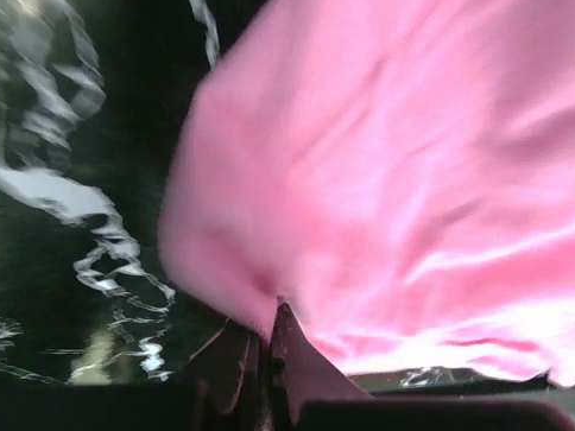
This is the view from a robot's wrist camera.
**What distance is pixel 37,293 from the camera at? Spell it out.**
fifteen centimetres

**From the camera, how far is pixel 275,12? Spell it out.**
eight centimetres

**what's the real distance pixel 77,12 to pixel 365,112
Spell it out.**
six centimetres

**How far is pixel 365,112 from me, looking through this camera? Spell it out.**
ten centimetres

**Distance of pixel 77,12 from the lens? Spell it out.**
eight centimetres

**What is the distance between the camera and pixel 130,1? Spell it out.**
eight centimetres

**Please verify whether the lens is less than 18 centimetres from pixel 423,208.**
yes

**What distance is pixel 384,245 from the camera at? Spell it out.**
thirteen centimetres

